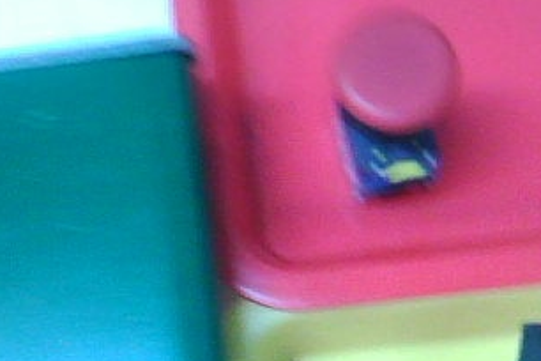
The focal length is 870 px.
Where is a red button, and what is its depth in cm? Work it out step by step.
Location: (396, 66)
Edges: (342, 45), (452, 100)
Span in pixels = √((452 - 342)² + (100 - 45)²) = 123 px
True span ≈ 3.8 cm
Distance from the camera = focal length × true span / span in pixels = 870 × 3.8 / 123 = 26.9 cm
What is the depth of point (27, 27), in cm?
37.1
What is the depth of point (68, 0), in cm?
37.3
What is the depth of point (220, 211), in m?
0.307
